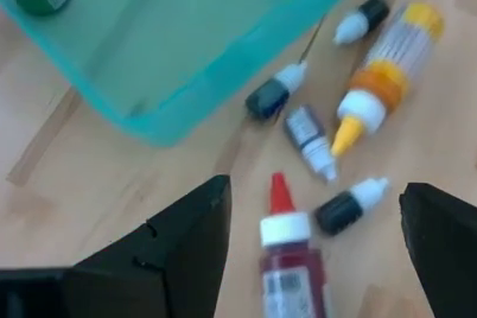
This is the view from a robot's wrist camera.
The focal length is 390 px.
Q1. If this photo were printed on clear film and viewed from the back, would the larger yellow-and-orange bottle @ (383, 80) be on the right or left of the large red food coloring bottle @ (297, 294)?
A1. left

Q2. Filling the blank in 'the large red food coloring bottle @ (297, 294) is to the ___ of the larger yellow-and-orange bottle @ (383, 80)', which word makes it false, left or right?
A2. right

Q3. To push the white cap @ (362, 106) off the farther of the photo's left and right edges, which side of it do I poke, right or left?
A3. right

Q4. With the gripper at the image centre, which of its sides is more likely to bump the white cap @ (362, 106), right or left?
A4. right

